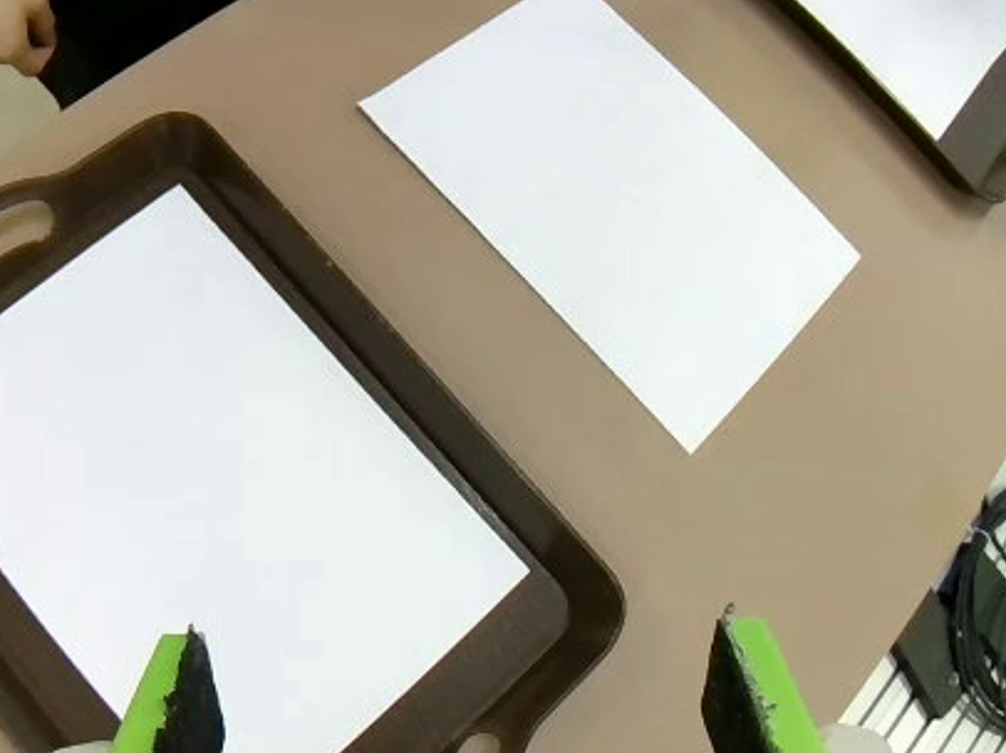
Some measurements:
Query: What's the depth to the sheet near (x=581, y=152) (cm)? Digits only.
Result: 56
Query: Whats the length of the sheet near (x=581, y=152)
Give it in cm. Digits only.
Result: 30
